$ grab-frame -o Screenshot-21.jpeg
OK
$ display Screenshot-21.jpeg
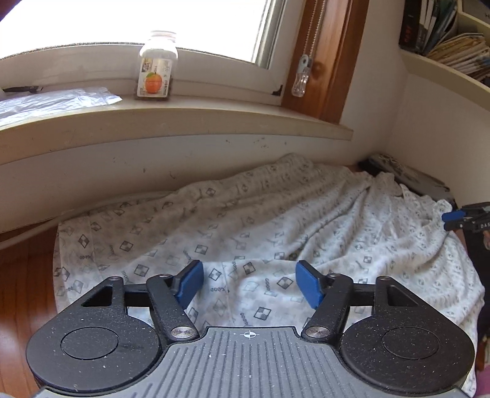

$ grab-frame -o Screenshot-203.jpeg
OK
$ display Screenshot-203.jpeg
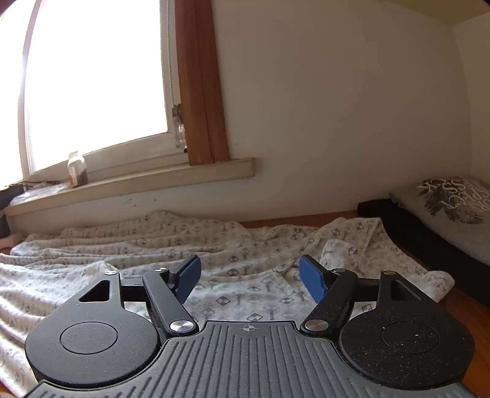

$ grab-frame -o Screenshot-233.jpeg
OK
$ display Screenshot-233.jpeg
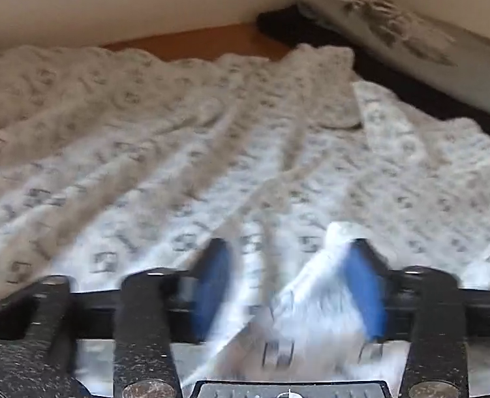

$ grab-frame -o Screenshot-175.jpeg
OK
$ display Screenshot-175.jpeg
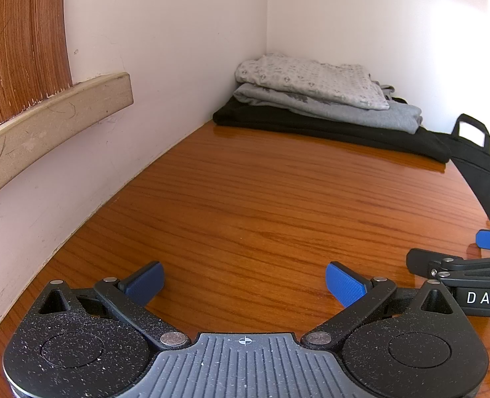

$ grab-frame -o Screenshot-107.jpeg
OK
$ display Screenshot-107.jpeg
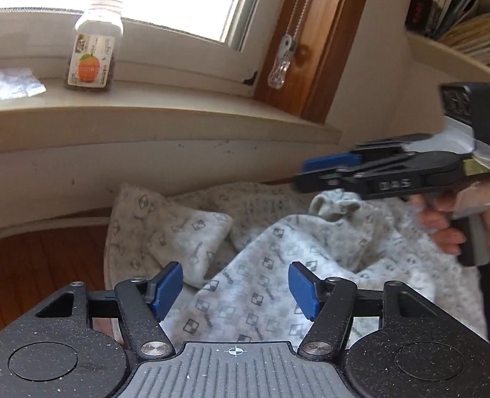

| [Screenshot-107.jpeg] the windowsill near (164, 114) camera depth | 20 cm |
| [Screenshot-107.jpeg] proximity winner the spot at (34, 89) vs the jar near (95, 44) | the spot at (34, 89) |
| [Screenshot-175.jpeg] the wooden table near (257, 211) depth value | 21 cm |
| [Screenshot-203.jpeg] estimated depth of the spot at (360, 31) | 31 cm |
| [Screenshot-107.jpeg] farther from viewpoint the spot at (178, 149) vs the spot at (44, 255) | the spot at (178, 149) |
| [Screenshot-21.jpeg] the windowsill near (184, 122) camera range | 20 cm |
